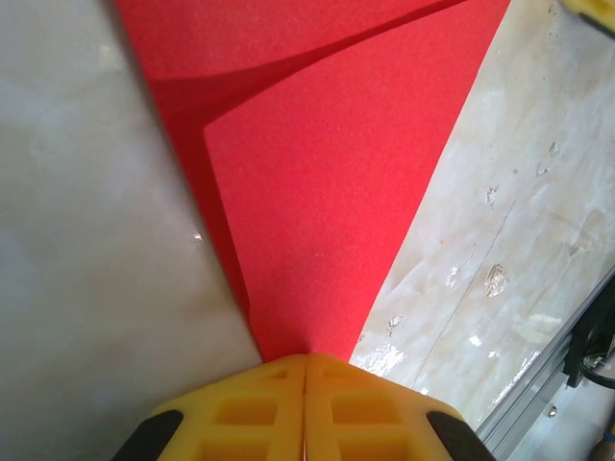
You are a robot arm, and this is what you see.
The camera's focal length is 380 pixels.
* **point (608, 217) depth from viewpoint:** 23.9 cm.
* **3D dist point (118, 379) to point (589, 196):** 23.3 cm.
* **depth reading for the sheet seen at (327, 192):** 7.8 cm.
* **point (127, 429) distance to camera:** 6.8 cm.
